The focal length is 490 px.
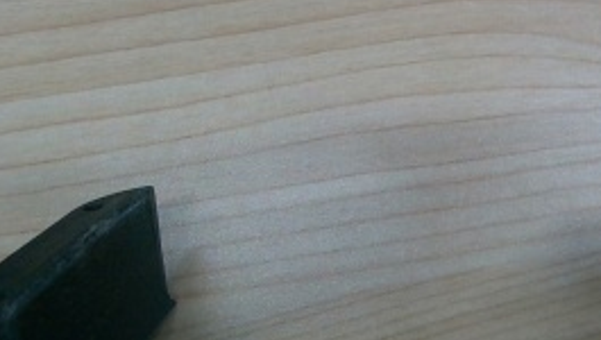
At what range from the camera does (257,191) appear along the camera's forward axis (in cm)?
10.8

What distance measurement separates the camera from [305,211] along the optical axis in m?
0.10

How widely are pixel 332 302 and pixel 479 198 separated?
3.9cm

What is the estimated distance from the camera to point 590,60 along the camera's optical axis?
11.6cm

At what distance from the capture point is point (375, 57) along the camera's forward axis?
12.2 centimetres

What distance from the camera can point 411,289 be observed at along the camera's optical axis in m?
0.10

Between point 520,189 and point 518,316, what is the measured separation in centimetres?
2.8

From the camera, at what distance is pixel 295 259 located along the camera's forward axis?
0.10 m

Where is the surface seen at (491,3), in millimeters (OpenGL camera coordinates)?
(50, 44, -127)

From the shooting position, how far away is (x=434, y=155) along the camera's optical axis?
10.8 cm

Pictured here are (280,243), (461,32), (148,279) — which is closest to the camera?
(148,279)

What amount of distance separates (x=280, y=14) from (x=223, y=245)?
6.3 cm

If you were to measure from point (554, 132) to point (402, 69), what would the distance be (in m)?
0.04

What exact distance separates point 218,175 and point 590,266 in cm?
8.0

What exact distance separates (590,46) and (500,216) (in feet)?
0.18

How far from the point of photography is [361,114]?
4.51 inches

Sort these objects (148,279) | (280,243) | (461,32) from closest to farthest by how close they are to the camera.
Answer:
(148,279) → (280,243) → (461,32)

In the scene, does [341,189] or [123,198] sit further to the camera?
[341,189]

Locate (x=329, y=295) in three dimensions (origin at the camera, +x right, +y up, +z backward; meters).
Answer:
(0.006, -0.025, -0.096)

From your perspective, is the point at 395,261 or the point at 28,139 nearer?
the point at 395,261

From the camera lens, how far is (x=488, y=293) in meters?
0.09

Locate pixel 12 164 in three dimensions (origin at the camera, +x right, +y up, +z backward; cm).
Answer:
(-6.4, 0.1, -11.7)
